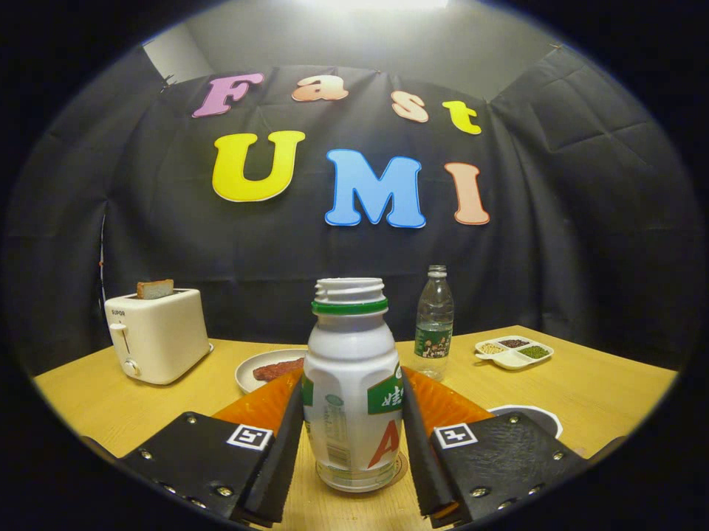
In this image, the depth of the toaster near x=156, y=335 is roughly 26.0 cm.
In this image, the depth of the orange mat near x=447, y=405 is roughly 8.5 cm.
In this image, the depth of the plate near x=246, y=376 is roughly 30.6 cm.
In this image, the depth of pixel x=368, y=287 is roughly 10.7 cm.
